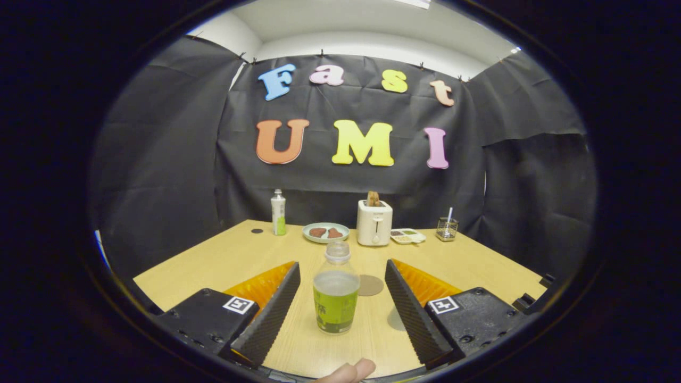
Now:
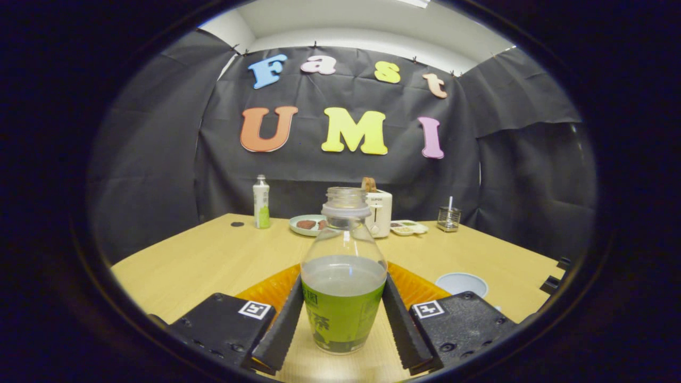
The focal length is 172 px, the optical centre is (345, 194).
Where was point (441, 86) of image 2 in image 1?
[449, 93]
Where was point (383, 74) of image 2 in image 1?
[390, 84]
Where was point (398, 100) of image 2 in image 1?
[405, 110]
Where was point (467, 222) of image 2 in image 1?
[470, 230]
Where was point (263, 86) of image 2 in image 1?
[274, 98]
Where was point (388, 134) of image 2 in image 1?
[394, 145]
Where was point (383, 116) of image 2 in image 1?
[390, 127]
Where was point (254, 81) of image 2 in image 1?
[265, 92]
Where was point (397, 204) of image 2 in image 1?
[402, 212]
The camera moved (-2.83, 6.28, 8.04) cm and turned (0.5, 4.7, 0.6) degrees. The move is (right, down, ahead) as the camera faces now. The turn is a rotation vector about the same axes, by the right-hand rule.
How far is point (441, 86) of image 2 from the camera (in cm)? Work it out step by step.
In image 1: (449, 93)
Lens distortion: too large to triangulate
Depth by eye: about 89.4 cm
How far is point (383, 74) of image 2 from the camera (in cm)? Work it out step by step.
In image 1: (390, 84)
Lens distortion: too large to triangulate
Depth by eye: about 84.3 cm
